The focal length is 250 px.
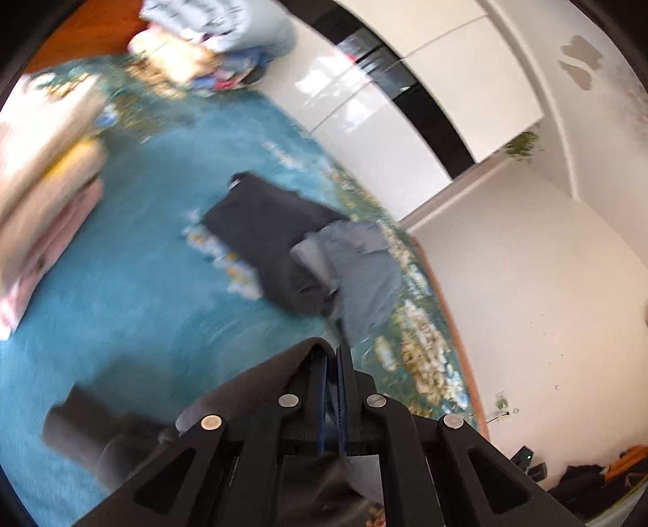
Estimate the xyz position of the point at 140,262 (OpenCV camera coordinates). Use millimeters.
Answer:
(-232, -29, 243)

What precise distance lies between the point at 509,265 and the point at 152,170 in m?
2.727

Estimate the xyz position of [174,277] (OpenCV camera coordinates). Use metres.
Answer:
(-0.197, -0.010, 0.275)

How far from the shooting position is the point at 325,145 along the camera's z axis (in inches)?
60.00

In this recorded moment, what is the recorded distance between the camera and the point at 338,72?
3.762 feet

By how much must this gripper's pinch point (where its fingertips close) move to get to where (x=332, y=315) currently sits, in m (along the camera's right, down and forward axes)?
(0.008, 0.019, 0.309)

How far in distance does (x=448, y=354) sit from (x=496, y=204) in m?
2.518

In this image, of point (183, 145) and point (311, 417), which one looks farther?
point (183, 145)

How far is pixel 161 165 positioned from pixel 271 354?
1.263ft

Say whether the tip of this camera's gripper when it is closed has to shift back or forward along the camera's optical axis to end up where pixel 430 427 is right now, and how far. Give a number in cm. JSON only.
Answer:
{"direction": "back", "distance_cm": 6.5}

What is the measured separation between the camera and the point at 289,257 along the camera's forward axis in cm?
43.5

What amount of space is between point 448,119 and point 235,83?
1432 millimetres

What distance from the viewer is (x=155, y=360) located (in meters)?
0.204

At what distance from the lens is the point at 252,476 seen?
44 mm

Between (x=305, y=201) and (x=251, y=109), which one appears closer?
(x=305, y=201)

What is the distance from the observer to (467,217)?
2.726m

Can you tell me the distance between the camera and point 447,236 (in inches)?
113.37

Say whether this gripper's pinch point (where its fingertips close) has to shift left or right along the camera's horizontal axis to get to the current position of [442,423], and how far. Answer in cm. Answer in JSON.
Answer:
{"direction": "right", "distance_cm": 3.5}

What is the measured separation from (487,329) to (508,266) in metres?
0.695

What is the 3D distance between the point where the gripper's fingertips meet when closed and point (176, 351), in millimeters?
197

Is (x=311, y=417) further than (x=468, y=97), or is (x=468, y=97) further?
(x=468, y=97)

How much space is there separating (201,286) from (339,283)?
9.39 inches

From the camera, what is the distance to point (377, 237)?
0.521 metres

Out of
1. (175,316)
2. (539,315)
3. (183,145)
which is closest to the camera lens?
(175,316)

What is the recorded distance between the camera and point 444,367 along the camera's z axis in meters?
0.803

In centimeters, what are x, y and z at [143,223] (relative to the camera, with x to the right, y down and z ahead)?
(-25.7, -8.6, 26.9)

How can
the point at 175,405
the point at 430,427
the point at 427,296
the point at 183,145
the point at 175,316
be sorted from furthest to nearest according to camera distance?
the point at 427,296 > the point at 183,145 > the point at 175,316 > the point at 175,405 > the point at 430,427
